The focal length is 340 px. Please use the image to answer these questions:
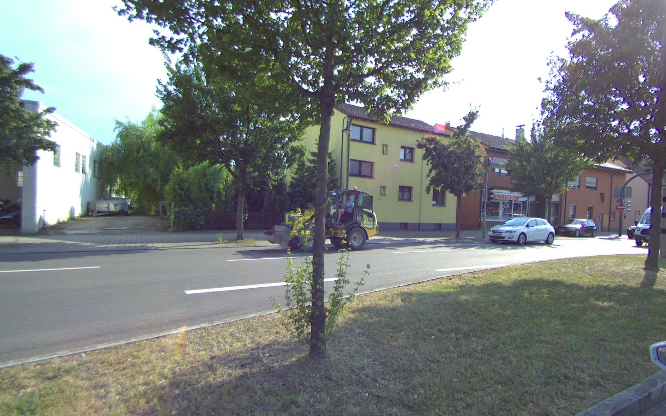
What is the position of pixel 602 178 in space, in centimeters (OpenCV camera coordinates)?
(3061, -353, 3925)

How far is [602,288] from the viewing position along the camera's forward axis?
666cm

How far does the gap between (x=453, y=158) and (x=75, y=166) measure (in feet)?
70.2

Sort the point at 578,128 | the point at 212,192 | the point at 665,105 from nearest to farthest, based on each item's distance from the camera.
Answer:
the point at 665,105 → the point at 578,128 → the point at 212,192

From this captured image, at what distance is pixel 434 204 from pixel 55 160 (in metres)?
23.3

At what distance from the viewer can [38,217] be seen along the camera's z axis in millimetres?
14392

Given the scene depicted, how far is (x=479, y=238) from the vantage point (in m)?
20.0

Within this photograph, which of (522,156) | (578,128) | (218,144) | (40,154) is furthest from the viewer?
(522,156)

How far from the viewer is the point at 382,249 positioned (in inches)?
511

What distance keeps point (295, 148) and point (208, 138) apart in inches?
151

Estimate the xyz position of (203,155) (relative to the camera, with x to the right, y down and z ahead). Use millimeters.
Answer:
(-5363, -2167, 13901)

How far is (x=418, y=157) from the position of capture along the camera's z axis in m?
25.1

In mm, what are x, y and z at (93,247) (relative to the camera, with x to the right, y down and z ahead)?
(-7987, 1155, 11247)

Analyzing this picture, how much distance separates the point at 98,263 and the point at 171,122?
673cm

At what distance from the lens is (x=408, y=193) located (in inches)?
991

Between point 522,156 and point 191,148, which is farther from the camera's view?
point 522,156

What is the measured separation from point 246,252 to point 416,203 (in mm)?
17034

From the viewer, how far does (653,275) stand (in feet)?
26.9

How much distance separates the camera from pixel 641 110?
752 cm

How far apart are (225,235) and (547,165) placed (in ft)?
75.4

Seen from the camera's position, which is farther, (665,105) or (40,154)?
(40,154)

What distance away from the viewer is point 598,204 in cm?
3908

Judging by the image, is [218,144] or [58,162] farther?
[58,162]
